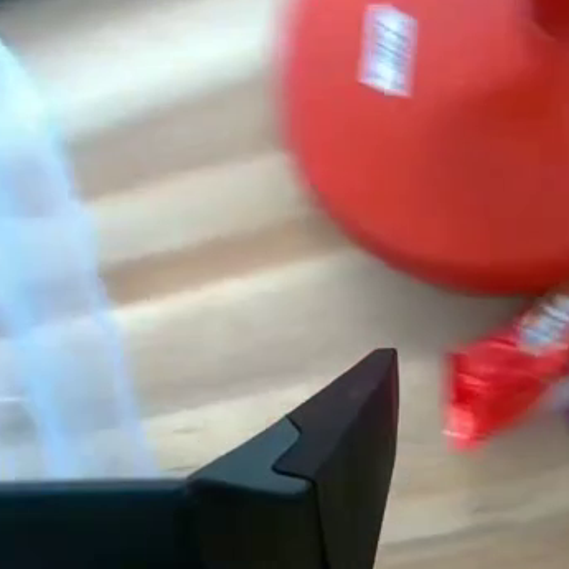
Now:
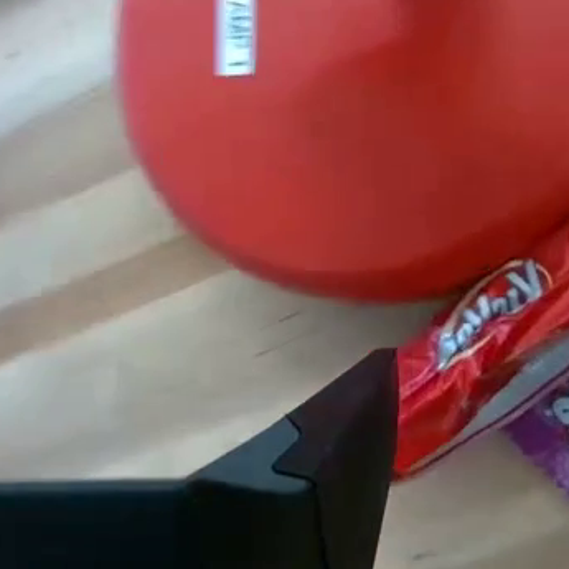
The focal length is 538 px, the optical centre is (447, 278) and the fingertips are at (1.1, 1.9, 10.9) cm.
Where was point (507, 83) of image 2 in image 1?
out of view
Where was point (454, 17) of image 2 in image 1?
out of view
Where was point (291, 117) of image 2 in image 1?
[430, 127]
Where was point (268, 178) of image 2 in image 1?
[406, 176]
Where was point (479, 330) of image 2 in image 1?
[567, 324]
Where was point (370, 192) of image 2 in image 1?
[489, 198]
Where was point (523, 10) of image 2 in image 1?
out of view
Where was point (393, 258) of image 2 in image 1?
[500, 255]
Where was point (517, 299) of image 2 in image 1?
out of view
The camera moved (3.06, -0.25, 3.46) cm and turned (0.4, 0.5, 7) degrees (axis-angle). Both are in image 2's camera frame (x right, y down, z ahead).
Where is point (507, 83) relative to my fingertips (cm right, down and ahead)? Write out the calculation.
Same point in image 1: out of view, so can't triangulate
Depth ~ 14.3 cm
Right of the camera = (x - centre x) * depth / focal length = (507 - 447) * 14.3 / 538 = 1.6 cm
Down from the camera = (y - centre y) * depth / focal length = (83 - 278) * 14.3 / 538 = -5.2 cm
From the fingertips = (right, down, depth) - fingertips = (1.6, -5.2, 14.3) - (1.1, 1.9, 10.9) = (0.5, -7.1, 3.4) cm
Between the fingers? no
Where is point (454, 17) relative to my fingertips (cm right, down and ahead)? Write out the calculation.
Same point in image 1: out of view, so can't triangulate
Depth ~ 14.6 cm
Right of the camera = (x - centre x) * depth / focal length = (454 - 447) * 14.6 / 538 = 0.2 cm
Down from the camera = (y - centre y) * depth / focal length = (17 - 278) * 14.6 / 538 = -7.1 cm
From the fingertips = (right, down, depth) - fingertips = (0.2, -7.1, 14.6) - (1.1, 1.9, 10.9) = (-0.9, -9.0, 3.7) cm
Between the fingers? no
